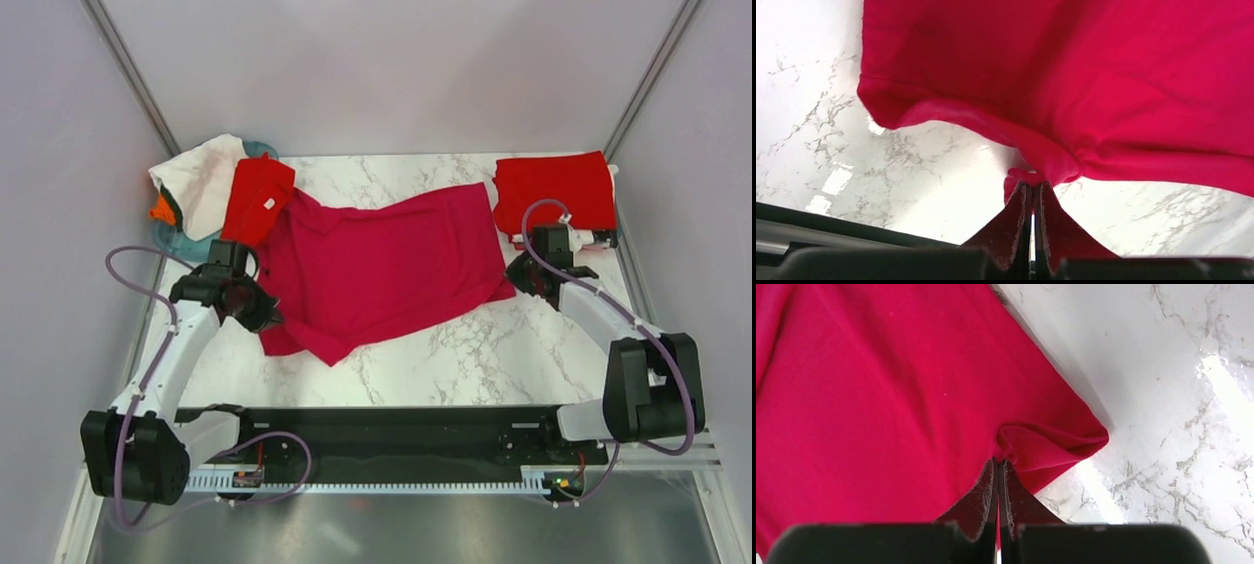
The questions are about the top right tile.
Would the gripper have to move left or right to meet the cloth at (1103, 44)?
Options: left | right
right

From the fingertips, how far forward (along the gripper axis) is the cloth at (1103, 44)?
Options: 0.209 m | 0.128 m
0.128 m

